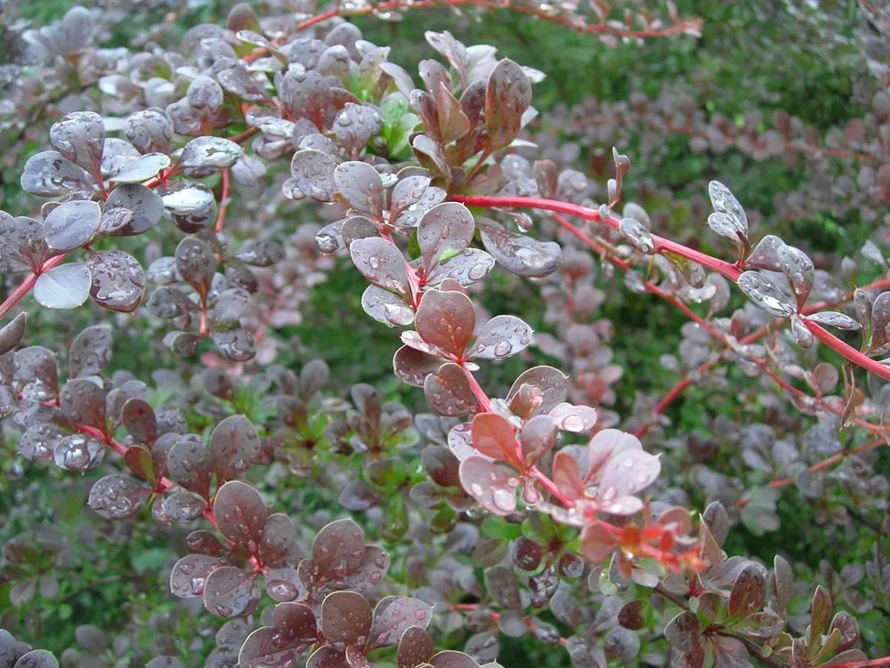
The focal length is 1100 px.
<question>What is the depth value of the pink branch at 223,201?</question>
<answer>The pink branch at 223,201 sits about 13.5 inches away.</answer>
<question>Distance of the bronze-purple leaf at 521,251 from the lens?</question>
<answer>It's about 11.2 inches away.</answer>
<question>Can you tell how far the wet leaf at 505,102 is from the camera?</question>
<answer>Its depth is about 10.9 inches.</answer>
